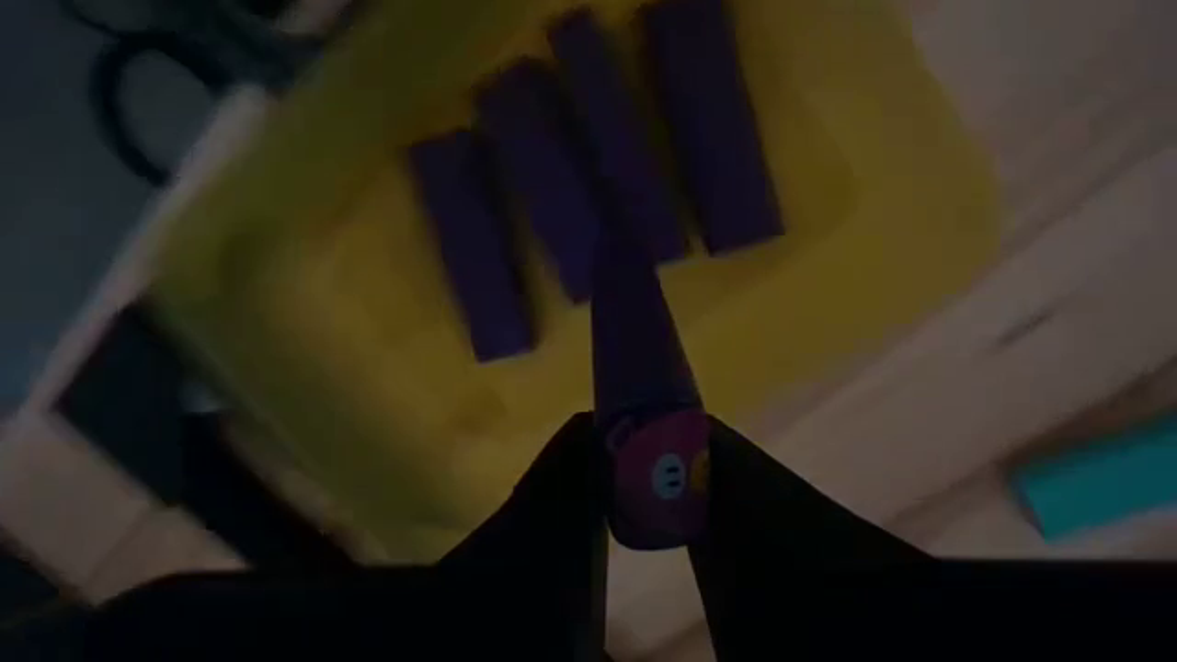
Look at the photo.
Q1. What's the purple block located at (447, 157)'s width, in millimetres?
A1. approximately 22 millimetres

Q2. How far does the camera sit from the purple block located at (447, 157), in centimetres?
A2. approximately 18.6 centimetres

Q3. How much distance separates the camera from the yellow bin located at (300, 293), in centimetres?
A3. approximately 22.1 centimetres

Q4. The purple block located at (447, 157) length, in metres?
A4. approximately 0.073 metres

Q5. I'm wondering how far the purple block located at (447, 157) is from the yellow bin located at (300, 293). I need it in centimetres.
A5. approximately 8.3 centimetres

